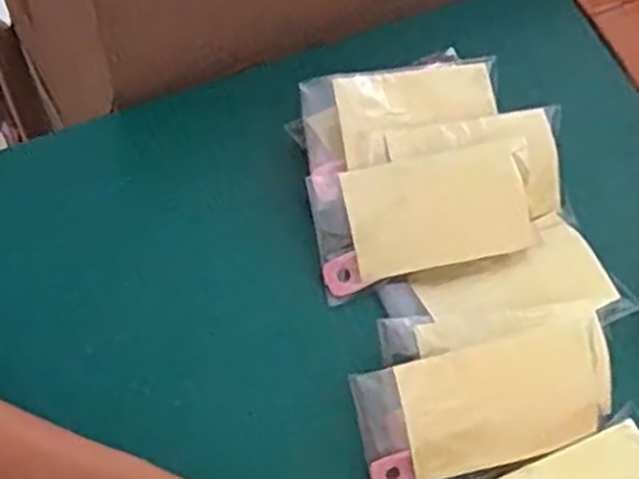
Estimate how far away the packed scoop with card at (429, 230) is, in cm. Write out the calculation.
Edges: (321, 262), (530, 208)
Physical span ≈ 11.7 cm
Span in the image = √((530 − 321)² + (262 − 208)²) = 216 px
Focal length ≈ 770 px
Depth = focal length × physical span / span in the image = 770 × 11.7 / 216 = 41.7 cm
